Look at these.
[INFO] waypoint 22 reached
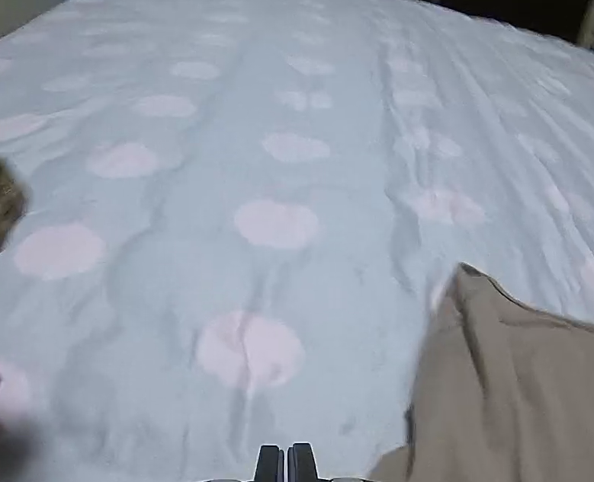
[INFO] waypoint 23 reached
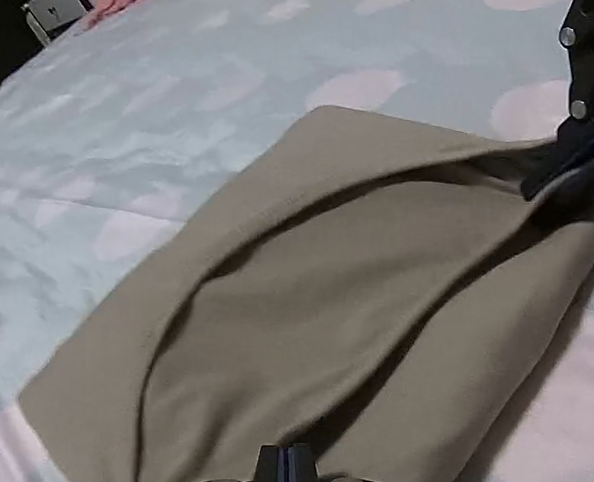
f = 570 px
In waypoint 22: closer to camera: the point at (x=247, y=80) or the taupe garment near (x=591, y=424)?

Measured from the camera, the closer of the point at (x=247, y=80) and the taupe garment near (x=591, y=424) is the taupe garment near (x=591, y=424).

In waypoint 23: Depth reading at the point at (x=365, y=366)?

The depth of the point at (x=365, y=366) is 0.191 meters.

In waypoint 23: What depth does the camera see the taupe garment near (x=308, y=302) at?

Relative to the camera, the taupe garment near (x=308, y=302) sits at a depth of 0.227 meters.

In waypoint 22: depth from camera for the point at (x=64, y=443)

The range from the camera to the point at (x=64, y=443) is 0.298 meters.

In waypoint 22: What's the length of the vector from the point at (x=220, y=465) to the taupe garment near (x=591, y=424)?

The Euclidean distance from the point at (x=220, y=465) to the taupe garment near (x=591, y=424) measures 0.261 meters.

